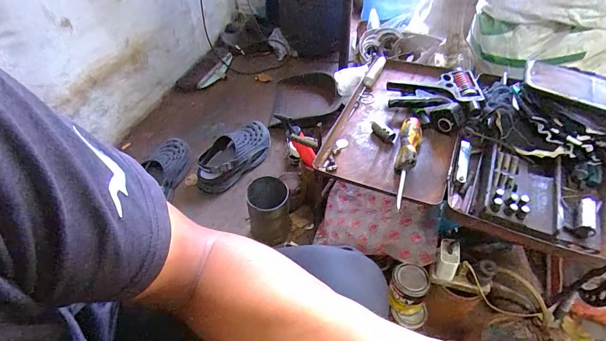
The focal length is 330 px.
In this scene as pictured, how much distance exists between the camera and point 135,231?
21.0 centimetres

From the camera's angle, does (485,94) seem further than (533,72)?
Yes

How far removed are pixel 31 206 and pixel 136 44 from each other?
3.715 ft

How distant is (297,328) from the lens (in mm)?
236

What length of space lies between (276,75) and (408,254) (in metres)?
0.988

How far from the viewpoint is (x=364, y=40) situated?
871 millimetres

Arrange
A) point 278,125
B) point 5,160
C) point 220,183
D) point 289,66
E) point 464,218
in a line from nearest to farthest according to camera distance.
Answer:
point 5,160 → point 464,218 → point 220,183 → point 278,125 → point 289,66

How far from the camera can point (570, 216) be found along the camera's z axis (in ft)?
1.526

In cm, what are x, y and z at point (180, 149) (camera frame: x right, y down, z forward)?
(-36.0, -6.0, 98.8)

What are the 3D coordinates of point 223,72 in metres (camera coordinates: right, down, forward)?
(-0.337, -0.416, 1.424)

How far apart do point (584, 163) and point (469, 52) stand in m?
0.324

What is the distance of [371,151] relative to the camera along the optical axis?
57.4 cm

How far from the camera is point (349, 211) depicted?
71.3 centimetres

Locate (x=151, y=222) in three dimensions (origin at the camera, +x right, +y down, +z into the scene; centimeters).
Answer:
(-10.1, 3.5, 22.5)

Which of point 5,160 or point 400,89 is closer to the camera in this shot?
point 5,160

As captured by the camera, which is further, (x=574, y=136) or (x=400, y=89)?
(x=400, y=89)

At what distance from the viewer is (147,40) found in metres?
1.141

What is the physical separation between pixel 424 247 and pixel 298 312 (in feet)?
1.376

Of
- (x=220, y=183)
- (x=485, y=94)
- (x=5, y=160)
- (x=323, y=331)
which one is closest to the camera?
(x=5, y=160)

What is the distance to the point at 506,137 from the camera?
0.509 m

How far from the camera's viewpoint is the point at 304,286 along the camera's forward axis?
0.880 ft

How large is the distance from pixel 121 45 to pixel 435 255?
1073 millimetres

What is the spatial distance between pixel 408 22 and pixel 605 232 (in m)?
0.851
